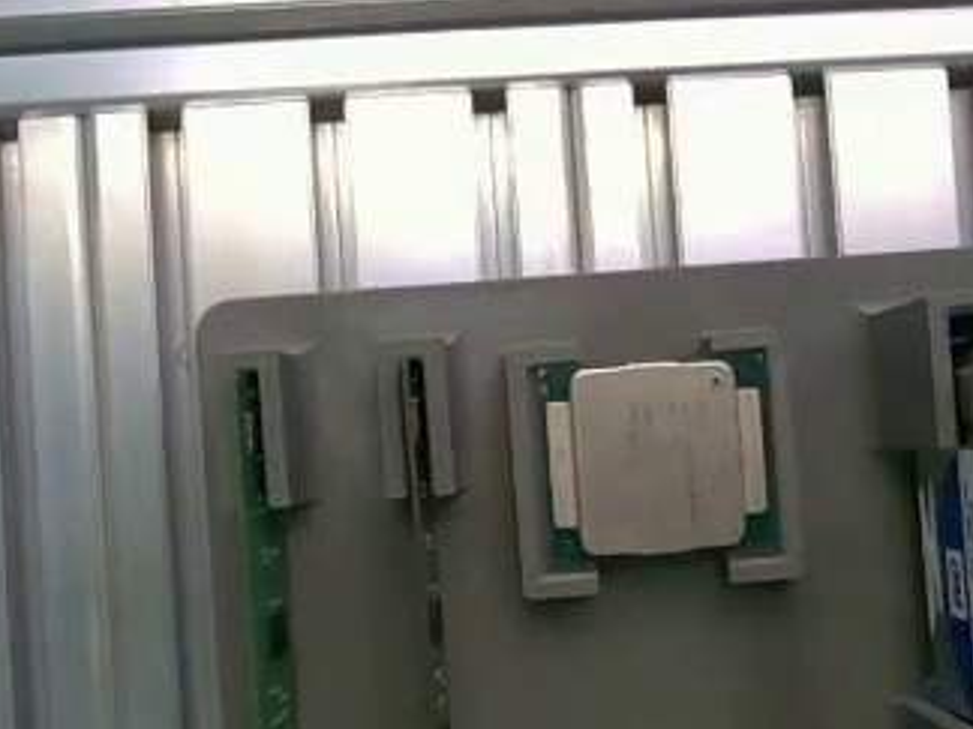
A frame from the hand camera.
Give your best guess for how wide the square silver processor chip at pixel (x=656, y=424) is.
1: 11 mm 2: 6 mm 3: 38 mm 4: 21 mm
3
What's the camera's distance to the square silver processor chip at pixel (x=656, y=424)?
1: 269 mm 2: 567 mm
1
